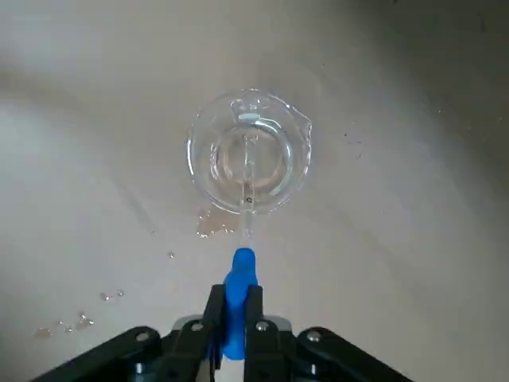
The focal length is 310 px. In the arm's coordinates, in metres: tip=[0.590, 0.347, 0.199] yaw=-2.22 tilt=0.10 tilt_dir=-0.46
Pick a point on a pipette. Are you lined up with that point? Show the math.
Pipette: at (239, 274)
Where the gripper would land: (252, 238)
Offset right in the image ≈ 0.001 m
Offset up in the image ≈ 0.013 m (as if seen from straight overhead; perspective puts the point's pixel below the landing spot)
Image right, in the arm's axes = (cos(yaw), sin(yaw)) = (cos(-2.22), sin(-2.22)) = (-0.605, -0.797)
Image up, in the arm's axes = (-sin(yaw), cos(yaw)) = (0.797, -0.605)
Move = offset right * image right + offset up * image up = 0.001 * (-0.605, -0.797) + 0.013 * (0.797, -0.605) = (0.010, -0.009) m
Goal = tip + move = (0.590, 0.347) + (0.010, -0.009) = (0.600, 0.338) m
Length of the move = sqrt(0.010^2 + (-0.009)^2) = 0.013 m
Lined up (within 0.02 m)? 0.013 < 0.02, so yes
